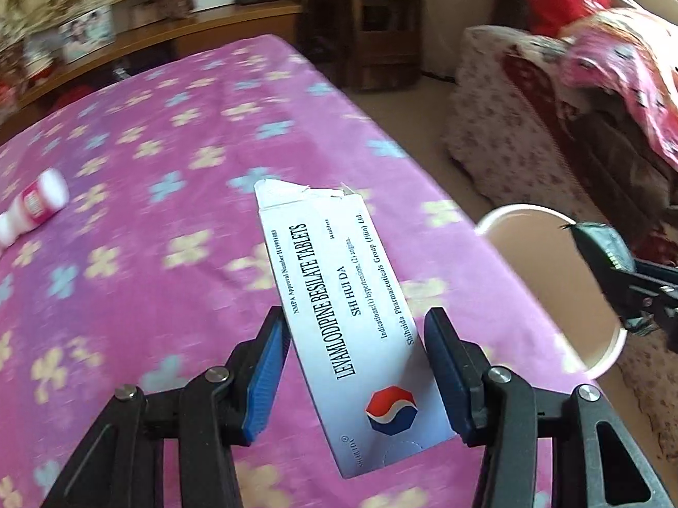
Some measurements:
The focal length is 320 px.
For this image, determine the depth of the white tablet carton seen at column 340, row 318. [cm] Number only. 10.6
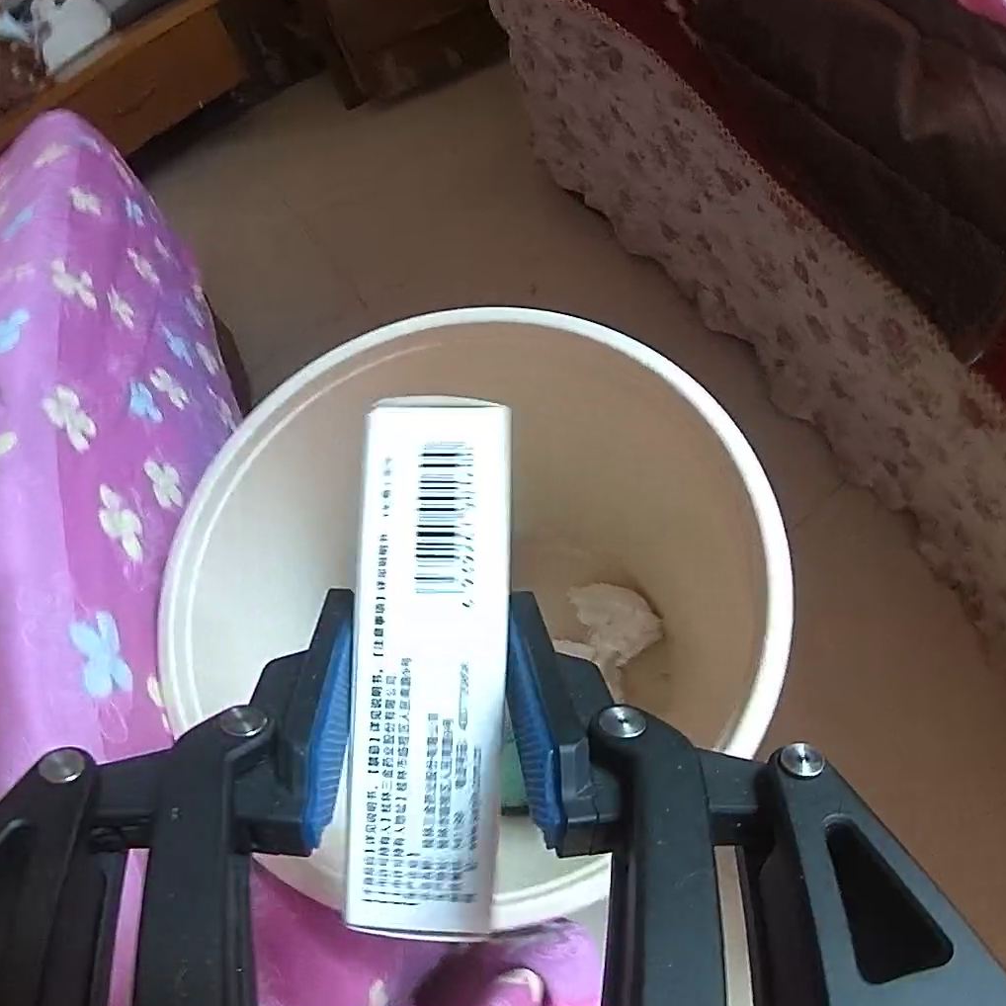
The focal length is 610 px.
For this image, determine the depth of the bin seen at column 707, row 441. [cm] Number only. 22.1
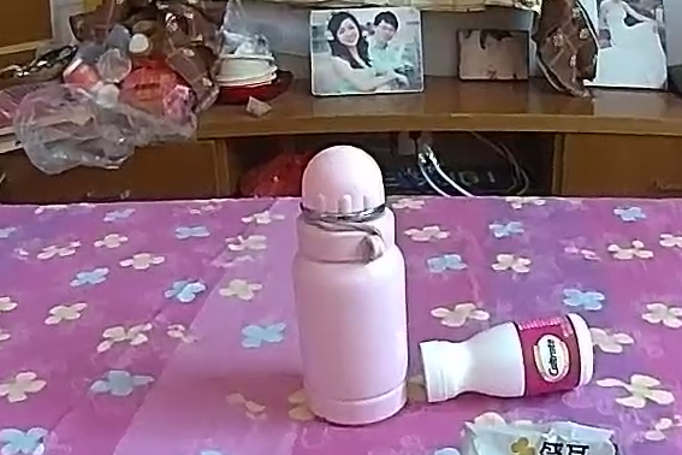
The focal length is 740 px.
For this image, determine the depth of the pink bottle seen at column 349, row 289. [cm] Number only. 41.2
